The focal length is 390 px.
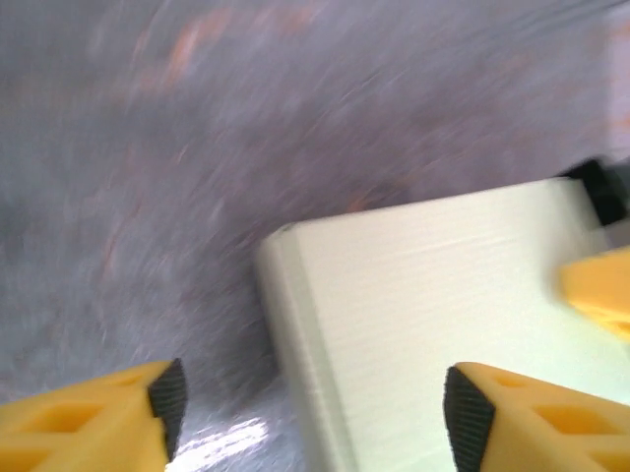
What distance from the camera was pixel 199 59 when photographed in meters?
0.15

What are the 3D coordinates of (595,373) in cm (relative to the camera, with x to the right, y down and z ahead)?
(12.6, 6.0, 16.9)

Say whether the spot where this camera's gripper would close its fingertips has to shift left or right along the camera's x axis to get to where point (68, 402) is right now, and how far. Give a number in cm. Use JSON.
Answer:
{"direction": "left", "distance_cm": 4.6}

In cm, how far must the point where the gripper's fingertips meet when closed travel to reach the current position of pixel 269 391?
9.5

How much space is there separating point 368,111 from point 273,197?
0.278 ft

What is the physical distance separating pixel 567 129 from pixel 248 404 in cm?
47.5

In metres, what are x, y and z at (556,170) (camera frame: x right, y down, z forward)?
(0.273, -0.074, 0.426)

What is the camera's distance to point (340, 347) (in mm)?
131

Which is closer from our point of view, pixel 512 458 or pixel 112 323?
pixel 512 458

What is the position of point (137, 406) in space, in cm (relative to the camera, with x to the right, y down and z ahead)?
(-3.2, 3.2, 7.2)

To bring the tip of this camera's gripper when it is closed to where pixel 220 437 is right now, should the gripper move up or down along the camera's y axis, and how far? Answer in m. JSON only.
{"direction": "down", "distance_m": 0.050}

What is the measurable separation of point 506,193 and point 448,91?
5.14 inches

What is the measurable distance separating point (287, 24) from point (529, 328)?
175mm

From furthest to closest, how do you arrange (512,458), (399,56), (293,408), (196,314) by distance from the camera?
(399,56), (293,408), (196,314), (512,458)

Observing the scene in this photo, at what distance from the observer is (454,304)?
0.15m

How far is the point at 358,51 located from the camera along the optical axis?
21.6 cm

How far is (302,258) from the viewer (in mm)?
135

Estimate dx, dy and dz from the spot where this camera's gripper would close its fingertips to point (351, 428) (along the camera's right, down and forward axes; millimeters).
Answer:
(12, 27, 31)

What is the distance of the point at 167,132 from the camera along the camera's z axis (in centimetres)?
14.7

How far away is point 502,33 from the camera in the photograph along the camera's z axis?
1.097ft

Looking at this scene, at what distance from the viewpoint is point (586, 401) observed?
2.76 inches

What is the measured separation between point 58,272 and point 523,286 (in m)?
0.18

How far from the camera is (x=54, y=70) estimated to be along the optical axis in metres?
0.12

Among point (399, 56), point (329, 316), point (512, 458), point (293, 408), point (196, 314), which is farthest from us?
point (399, 56)

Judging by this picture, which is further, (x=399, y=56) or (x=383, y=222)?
(x=399, y=56)

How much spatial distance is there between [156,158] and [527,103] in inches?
14.30

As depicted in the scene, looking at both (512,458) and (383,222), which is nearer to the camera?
(512,458)
